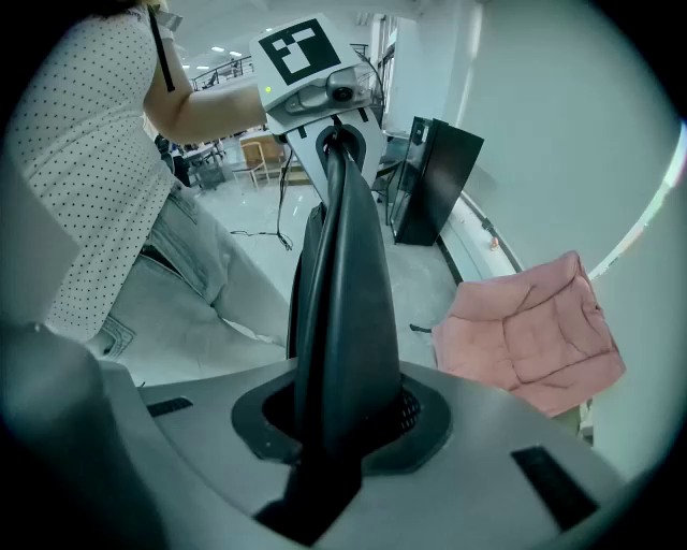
Between point 353,138 and point 212,161, the one that lies farther from the camera is point 212,161.
Between point 446,254 and point 493,233, the one that lies farther from the camera is point 446,254.
Between point 456,247 and point 214,154, the one that lies farther from the camera is point 214,154.
